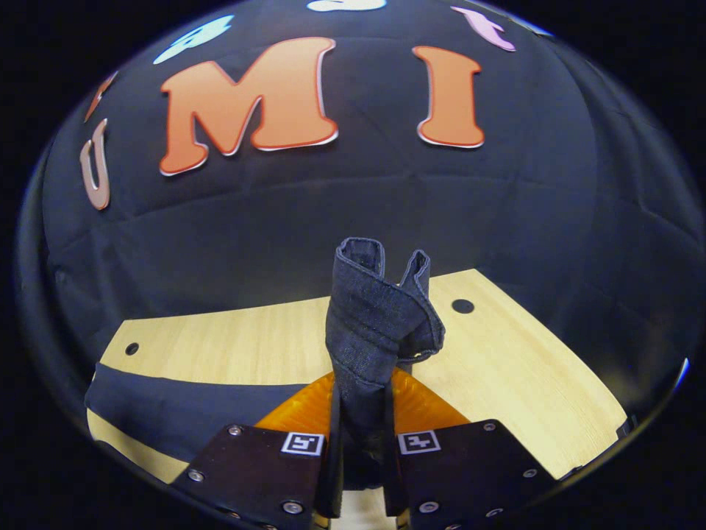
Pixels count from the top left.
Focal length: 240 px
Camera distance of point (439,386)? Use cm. 28.5 centimeters
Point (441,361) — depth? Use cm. 33.1 centimeters
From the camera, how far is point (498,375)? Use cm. 28.0 centimeters
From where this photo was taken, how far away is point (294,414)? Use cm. 8.0 centimeters
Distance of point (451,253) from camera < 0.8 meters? Yep
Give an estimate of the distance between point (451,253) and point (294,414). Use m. 0.580 meters
